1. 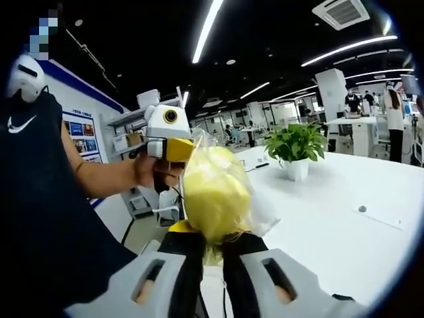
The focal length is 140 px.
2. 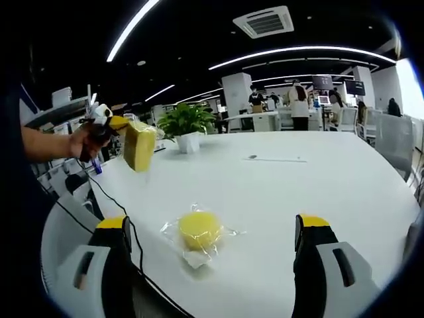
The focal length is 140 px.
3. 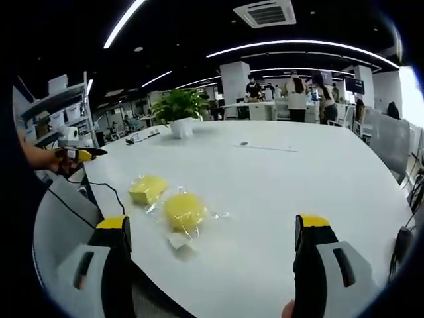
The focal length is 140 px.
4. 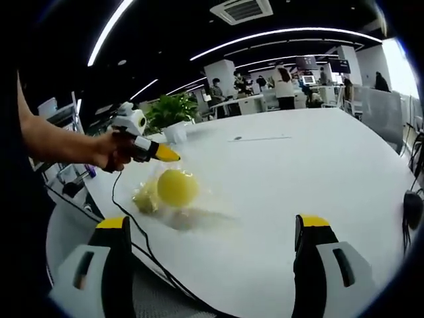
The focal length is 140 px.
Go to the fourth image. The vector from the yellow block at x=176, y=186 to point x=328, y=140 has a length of 1.7 feet.
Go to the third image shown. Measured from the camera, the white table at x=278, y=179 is 1.1 feet away.
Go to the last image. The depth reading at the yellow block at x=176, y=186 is 0.9 feet.
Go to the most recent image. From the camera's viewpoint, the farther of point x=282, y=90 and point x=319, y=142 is point x=282, y=90.
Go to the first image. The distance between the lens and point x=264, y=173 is 3.0 feet.
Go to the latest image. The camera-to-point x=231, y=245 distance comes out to 0.6 feet.
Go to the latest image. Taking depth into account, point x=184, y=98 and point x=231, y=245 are 2.8 feet apart.
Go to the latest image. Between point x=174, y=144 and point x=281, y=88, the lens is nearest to point x=174, y=144.
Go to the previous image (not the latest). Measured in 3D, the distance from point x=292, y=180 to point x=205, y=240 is 0.9 feet.
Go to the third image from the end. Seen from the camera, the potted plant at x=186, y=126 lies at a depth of 2.7 feet.
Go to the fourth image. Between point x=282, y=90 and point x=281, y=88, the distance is 0.2 feet.
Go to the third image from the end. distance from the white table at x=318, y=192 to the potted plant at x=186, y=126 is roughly 2.5 feet
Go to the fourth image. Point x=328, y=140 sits 1.2 feet from the camera.
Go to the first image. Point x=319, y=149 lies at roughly 1.9 feet from the camera.
